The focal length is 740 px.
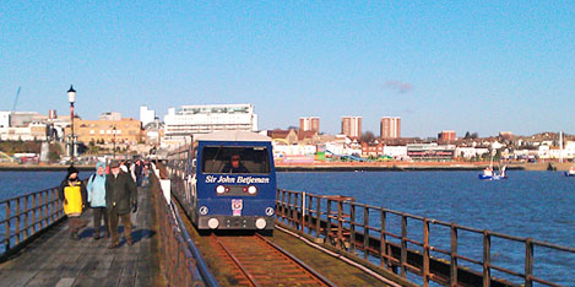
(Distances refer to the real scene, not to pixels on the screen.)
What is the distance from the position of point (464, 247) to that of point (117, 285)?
2650 centimetres

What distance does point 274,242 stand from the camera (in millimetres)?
20448

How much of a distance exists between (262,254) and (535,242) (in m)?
9.13

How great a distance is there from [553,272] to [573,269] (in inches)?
69.9

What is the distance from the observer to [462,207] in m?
71.8

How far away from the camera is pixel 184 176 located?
26.4 m

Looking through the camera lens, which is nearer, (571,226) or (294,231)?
(294,231)

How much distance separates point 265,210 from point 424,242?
8704mm

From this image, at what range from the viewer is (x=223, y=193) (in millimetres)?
21054

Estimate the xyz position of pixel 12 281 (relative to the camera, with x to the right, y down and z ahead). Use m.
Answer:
(-4.86, 2.44, 12.94)

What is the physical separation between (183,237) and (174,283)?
1540mm

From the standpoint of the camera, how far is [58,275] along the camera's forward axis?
13659 mm

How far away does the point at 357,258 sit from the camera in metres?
16.5

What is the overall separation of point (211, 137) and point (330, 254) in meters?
5.95

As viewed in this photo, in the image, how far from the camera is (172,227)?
9.48 metres

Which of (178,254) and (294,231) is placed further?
(294,231)

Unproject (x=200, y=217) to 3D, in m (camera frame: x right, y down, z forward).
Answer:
(-2.48, 2.12, 20.96)

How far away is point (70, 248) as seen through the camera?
58.7 feet

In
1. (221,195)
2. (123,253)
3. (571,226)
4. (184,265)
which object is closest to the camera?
(184,265)

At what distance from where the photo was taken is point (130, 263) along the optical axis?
50.4ft

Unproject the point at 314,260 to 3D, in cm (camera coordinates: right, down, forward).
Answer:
(62, 269, 1686)

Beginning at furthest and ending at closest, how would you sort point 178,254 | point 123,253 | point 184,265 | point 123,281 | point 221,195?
point 221,195 > point 123,253 > point 123,281 > point 178,254 > point 184,265
